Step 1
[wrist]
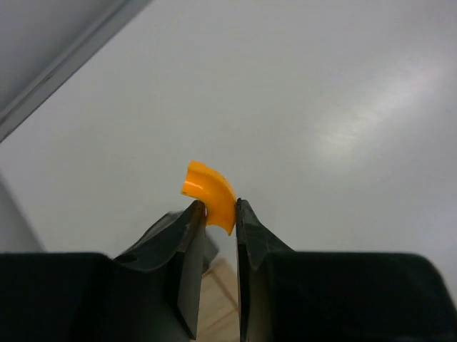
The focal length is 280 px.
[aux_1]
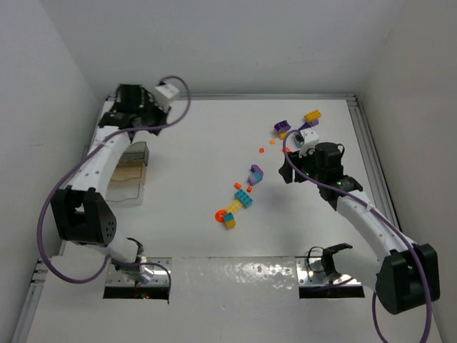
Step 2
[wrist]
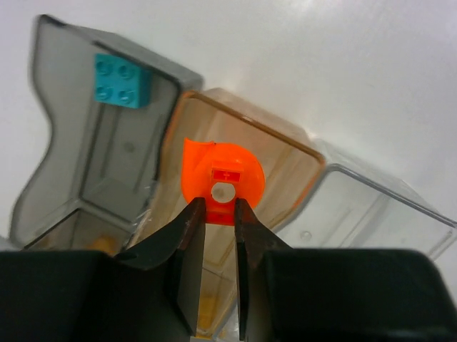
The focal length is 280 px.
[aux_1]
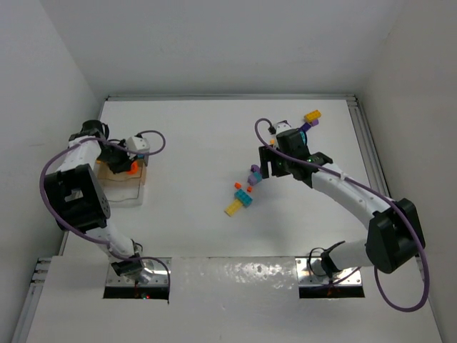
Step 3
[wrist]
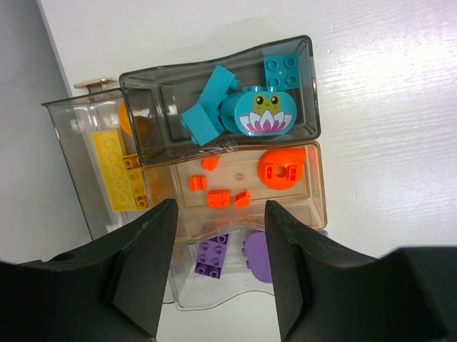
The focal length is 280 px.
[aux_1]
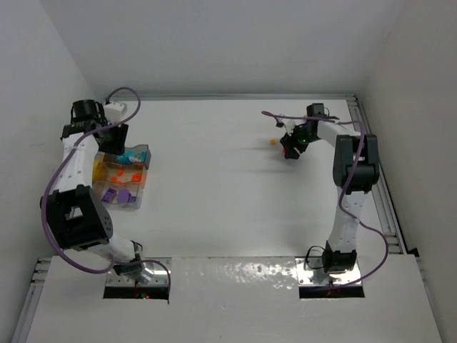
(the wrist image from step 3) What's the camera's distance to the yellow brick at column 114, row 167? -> About 31.2 centimeters.
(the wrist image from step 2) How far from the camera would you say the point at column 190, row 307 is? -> It's roughly 8.7 centimeters from the lens.
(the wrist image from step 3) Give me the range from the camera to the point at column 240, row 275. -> That's 34.8 centimeters.
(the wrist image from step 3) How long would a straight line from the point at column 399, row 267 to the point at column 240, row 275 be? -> Somewhere around 33.3 centimeters.
